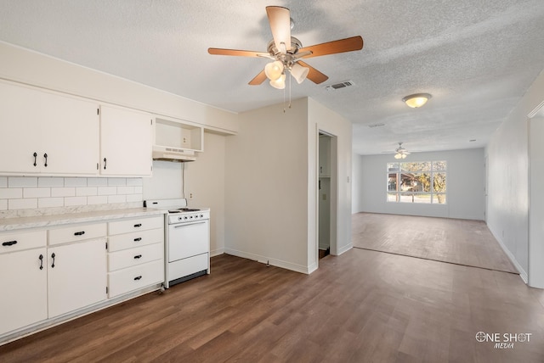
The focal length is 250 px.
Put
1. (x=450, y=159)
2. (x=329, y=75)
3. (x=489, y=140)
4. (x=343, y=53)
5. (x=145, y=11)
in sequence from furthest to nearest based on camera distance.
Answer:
(x=450, y=159) → (x=489, y=140) → (x=329, y=75) → (x=343, y=53) → (x=145, y=11)

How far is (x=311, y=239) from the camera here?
381 cm

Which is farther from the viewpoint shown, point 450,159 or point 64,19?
point 450,159

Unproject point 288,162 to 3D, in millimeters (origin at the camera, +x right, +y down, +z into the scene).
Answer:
(264, -304, 3949)

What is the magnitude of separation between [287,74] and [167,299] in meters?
3.02

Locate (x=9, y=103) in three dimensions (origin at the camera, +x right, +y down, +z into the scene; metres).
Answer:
(-2.48, -0.74, 2.35)

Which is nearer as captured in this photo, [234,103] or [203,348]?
[203,348]

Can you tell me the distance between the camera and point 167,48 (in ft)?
7.99

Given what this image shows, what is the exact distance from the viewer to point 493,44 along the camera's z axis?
2.28 m

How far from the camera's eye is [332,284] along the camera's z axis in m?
3.34

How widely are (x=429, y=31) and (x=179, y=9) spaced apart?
205cm

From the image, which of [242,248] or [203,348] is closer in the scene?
[203,348]

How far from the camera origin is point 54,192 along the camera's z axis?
9.27 ft

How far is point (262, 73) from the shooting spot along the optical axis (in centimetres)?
230

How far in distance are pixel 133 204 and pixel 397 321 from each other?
11.6 feet

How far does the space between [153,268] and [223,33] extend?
2.76 m

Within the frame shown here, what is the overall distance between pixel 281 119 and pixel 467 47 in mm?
2397

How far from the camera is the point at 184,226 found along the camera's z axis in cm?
341

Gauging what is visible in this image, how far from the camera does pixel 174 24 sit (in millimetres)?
2057

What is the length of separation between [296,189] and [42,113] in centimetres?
313

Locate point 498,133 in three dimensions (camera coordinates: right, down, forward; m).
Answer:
(5.21, -1.11, 5.71)

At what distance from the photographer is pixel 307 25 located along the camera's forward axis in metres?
2.01

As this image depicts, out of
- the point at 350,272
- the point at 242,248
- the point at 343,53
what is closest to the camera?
the point at 343,53
